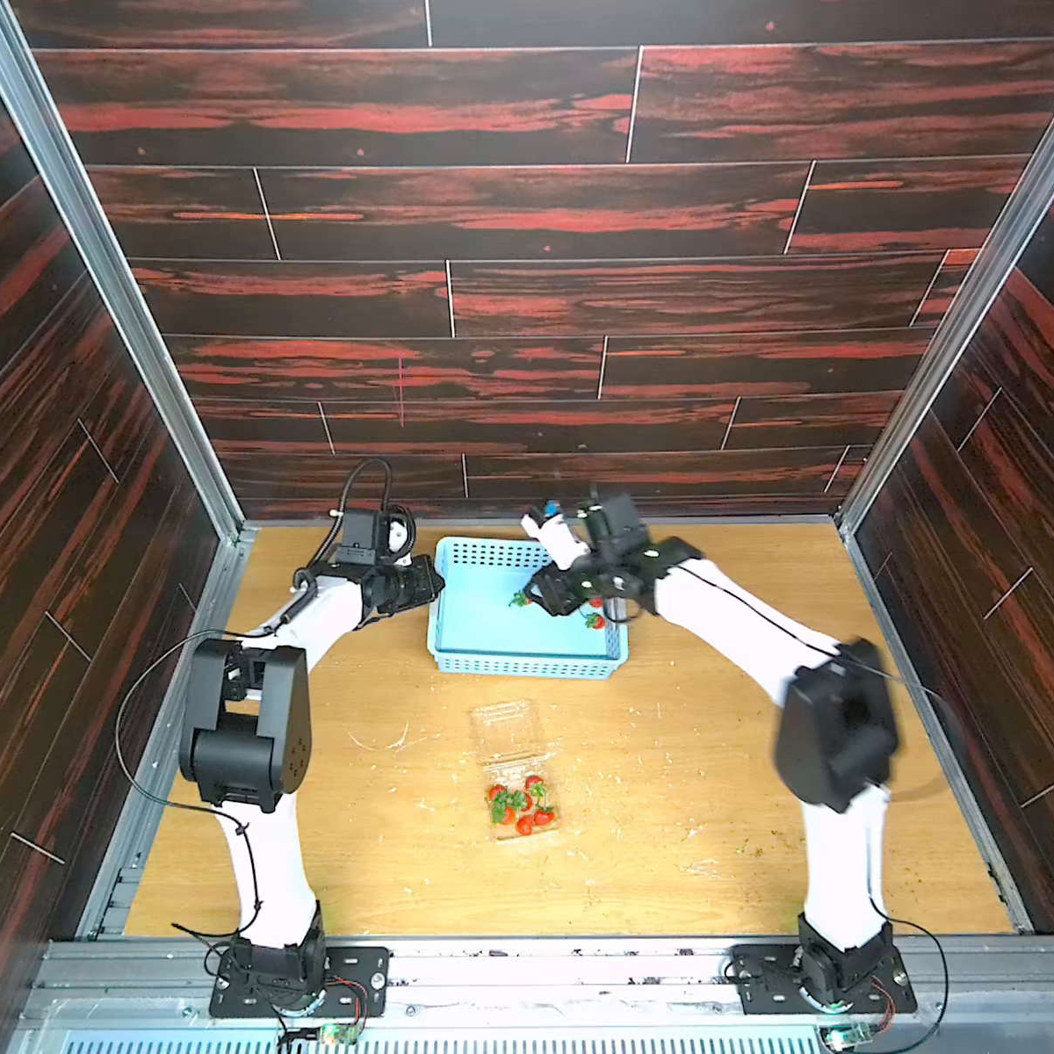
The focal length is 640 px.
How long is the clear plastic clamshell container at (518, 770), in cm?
20.5
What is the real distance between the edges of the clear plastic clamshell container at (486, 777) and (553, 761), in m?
0.098
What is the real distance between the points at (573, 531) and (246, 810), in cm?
48.3
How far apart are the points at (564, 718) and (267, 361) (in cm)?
71.2
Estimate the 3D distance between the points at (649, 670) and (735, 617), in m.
0.419
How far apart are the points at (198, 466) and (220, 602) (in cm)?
23.9
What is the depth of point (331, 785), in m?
0.910
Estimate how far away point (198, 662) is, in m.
0.542
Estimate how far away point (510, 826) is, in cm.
86.5
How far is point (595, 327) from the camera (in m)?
0.940
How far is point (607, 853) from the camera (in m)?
0.851
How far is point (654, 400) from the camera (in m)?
1.033
